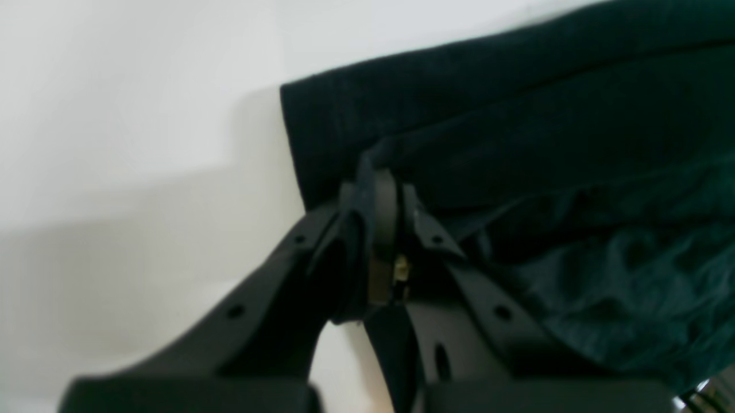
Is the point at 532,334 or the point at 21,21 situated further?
the point at 21,21

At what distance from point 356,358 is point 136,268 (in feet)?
0.404

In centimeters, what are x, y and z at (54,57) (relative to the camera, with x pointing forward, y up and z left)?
(12.7, 6.4, 13.4)

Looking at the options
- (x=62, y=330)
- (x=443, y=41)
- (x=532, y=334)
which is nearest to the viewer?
(x=532, y=334)

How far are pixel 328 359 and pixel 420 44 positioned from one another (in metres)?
0.163

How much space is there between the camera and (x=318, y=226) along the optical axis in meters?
0.096

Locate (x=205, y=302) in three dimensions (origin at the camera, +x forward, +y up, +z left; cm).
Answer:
(16.1, -4.8, 8.7)

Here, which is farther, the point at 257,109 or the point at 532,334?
the point at 257,109

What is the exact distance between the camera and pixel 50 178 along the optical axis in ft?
0.476

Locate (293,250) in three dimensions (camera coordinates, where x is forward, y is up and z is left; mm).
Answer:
(84, -11, 21)

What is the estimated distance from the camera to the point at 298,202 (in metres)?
0.141

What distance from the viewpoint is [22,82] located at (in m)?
0.132

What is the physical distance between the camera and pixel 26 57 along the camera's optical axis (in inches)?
5.04

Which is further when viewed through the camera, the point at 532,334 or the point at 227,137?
the point at 227,137

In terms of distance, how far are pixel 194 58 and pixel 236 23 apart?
0.075ft

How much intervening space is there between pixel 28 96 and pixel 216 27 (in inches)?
3.69

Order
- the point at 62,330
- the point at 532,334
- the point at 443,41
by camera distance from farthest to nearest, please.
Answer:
1. the point at 62,330
2. the point at 443,41
3. the point at 532,334

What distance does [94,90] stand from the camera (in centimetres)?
13.1

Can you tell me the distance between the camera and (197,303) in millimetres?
162

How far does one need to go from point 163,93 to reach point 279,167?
2.22 inches

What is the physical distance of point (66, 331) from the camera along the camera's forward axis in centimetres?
17.5

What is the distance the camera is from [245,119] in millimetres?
131

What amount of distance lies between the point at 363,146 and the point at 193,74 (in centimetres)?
7.6
